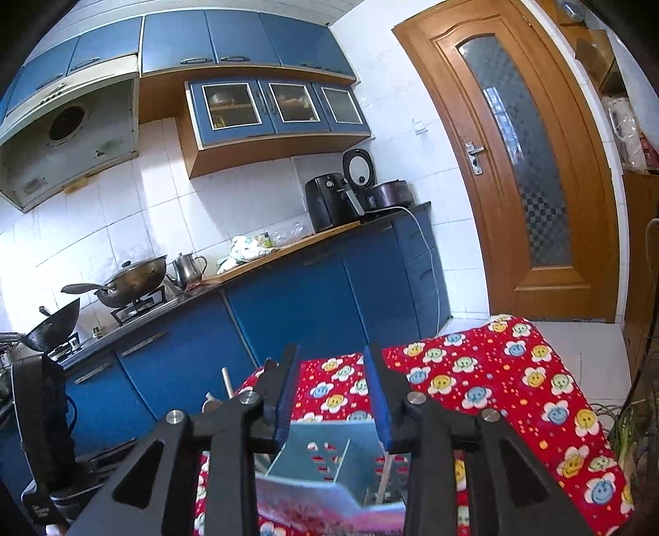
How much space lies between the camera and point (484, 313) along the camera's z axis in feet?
4.505

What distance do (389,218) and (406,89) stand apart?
861 mm

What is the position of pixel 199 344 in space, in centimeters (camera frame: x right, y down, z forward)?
(-37.5, 16.6, 64.4)

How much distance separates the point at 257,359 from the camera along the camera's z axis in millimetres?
754

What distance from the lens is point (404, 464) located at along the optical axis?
0.580 feet

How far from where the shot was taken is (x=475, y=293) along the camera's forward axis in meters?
1.376

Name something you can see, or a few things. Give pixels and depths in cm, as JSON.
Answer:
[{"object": "holder", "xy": [325, 457], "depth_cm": 20.1}]

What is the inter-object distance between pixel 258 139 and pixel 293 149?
0.339m

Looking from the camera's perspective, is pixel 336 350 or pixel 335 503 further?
pixel 336 350

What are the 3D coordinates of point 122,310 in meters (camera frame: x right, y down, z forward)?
(-0.766, 0.087, 0.695)

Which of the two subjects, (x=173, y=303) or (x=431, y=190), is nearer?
(x=173, y=303)

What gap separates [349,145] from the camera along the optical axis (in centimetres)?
151.9

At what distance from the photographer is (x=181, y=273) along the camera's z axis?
3.164 ft

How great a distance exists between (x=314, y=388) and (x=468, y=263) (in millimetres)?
1301

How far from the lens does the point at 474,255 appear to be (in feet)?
4.249

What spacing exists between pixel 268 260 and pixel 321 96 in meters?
1.121

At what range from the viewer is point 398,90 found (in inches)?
45.10

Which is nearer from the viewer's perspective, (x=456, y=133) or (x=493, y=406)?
(x=493, y=406)
